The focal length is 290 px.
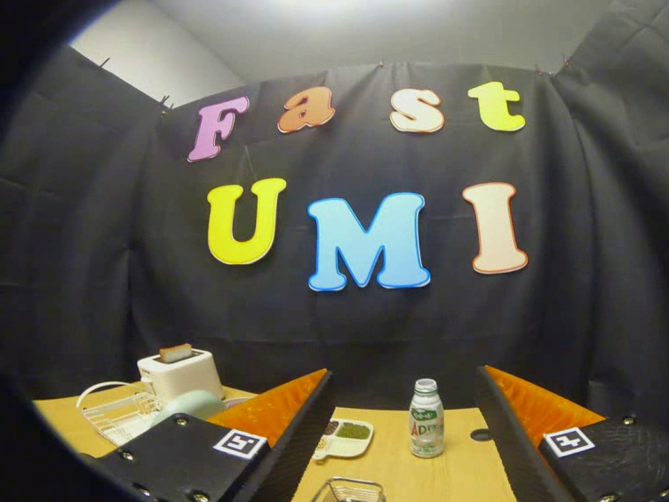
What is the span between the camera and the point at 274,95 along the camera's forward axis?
3.290 feet

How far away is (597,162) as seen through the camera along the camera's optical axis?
1.823 ft

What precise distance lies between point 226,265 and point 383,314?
1.738 feet

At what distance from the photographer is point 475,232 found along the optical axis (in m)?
0.733

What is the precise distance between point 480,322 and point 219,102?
1407mm

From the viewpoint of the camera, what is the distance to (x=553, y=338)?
1.983ft

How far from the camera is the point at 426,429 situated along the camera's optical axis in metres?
0.374

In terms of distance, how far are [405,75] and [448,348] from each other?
1089 mm

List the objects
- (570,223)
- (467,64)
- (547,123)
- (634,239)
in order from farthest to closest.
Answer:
1. (467,64)
2. (547,123)
3. (570,223)
4. (634,239)

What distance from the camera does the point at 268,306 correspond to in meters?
0.860

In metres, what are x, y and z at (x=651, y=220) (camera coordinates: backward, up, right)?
(-0.380, 0.098, 0.747)

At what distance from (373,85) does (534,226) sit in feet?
2.597

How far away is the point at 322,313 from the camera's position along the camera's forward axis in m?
0.814

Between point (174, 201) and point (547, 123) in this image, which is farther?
point (174, 201)

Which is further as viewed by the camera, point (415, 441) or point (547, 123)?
point (547, 123)

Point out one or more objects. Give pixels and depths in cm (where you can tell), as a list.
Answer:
- green label (426, 415): 37.9 cm
- white dish rack (120, 414)
- pale green plate (187, 405)

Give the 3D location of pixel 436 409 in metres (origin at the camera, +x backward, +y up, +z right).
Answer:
(-0.384, -0.295, 0.148)

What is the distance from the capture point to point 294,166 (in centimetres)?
91.1
